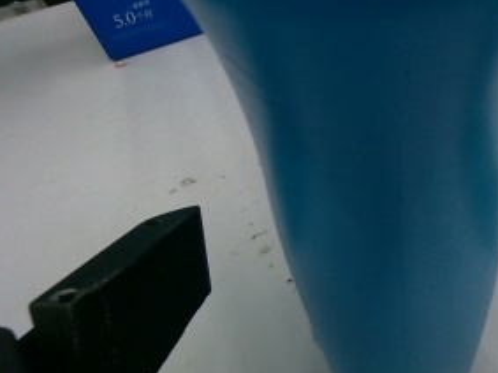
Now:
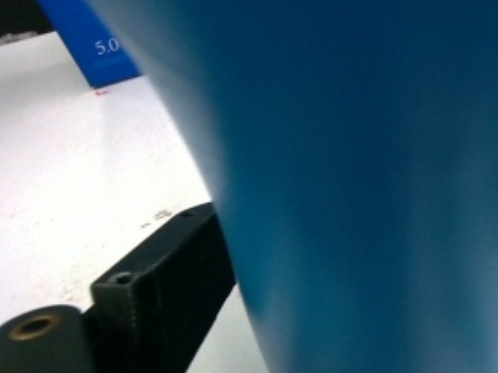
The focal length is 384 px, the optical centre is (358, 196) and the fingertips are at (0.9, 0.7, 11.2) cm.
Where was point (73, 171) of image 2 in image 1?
[100, 142]
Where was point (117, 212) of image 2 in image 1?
[145, 179]
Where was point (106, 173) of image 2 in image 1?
[130, 144]
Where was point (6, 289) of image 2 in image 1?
[54, 248]
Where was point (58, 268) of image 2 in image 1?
[100, 228]
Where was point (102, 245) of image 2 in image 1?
[136, 209]
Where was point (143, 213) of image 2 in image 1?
[169, 180]
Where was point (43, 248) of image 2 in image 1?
[83, 211]
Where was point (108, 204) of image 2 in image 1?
[136, 172]
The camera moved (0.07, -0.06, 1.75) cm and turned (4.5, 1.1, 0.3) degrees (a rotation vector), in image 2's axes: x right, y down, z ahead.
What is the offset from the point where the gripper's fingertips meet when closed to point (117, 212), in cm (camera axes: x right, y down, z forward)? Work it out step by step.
Same point in image 1: (145, 179)
Lens distortion: small, but the parallax is too slight for a reliable depth
Depth by eye ≈ 21.0 cm
Right of the camera = (x − centre x) × depth / focal length = (117 − 358) × 21.0 / 384 = -13.2 cm
Down from the camera = (y − centre y) × depth / focal length = (212 − 196) × 21.0 / 384 = 0.9 cm
Offset = (right, down, depth) − fingertips = (-13.2, 0.9, 21.0) − (0.9, 0.7, 11.2) = (-14.1, 0.2, 9.8) cm
Would the fingertips close on that exact spot? no
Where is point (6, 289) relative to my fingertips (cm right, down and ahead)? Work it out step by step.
Same point in image 1: (54, 248)
Lens distortion: small
Corrected for the turn = (54, 248) rotated by (-4.5, -1.1, -0.3) degrees = (38, 282)
Shift in x = 38 − 6 = 32 px
Pixels from centre = 38 − 358 = -320 px
Depth = (focal length × move right − pixels from centre × move ahead) / shift = (384 × 0.07 − (-320) × 1.75) / 32 = (26.88 − (-560)) / 32 = 586.88 / 32 = 18.3 cm
Right of the camera ≈ -17.0 cm
Down from the camera ≈ 4.5 cm
Offset = (right, down, depth) − fingertips = (-17.0, 4.5, 18.3) − (0.9, 0.7, 11.2) = (-17.9, 3.8, 7.1) cm
Would the fingertips close on that exact spot? no
